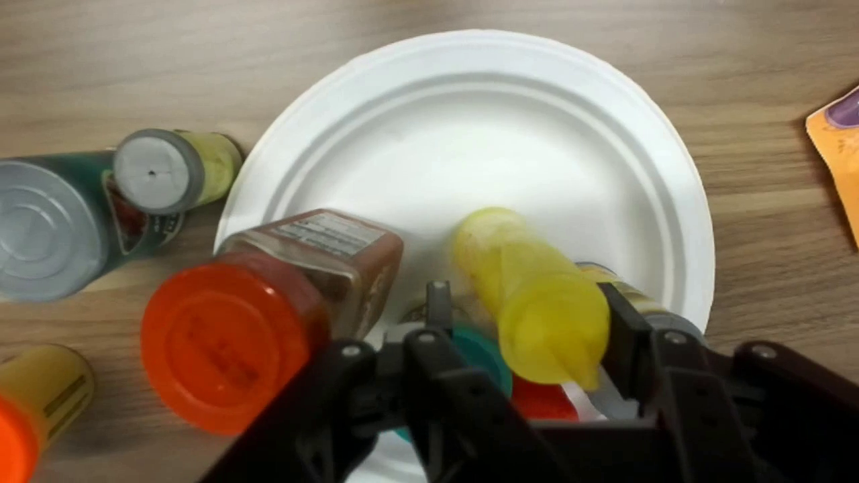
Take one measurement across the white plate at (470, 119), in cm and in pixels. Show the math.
Actual span ≈ 19.3 cm
Edges: (230, 193), (698, 176)
Span in pixels = √((698 − 230)² + (193 − 176)²) = 468 px
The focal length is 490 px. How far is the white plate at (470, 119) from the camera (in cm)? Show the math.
Distance from the camera = focal length × actual span / span in pixels = 490 × 19.3 / 468 = 20.2 cm
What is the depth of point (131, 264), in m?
0.22
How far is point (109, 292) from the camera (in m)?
0.22
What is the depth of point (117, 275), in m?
0.22
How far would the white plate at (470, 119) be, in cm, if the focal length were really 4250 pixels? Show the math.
Distance from the camera = focal length × actual span / span in pixels = 4250 × 19.3 / 468 = 175.3 cm
